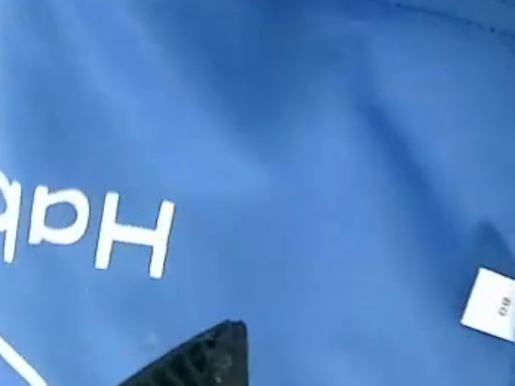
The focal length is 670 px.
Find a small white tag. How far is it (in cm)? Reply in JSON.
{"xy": [497, 297], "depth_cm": 18.6}
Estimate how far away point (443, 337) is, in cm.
19.0
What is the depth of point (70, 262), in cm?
19.3
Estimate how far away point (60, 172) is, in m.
0.183
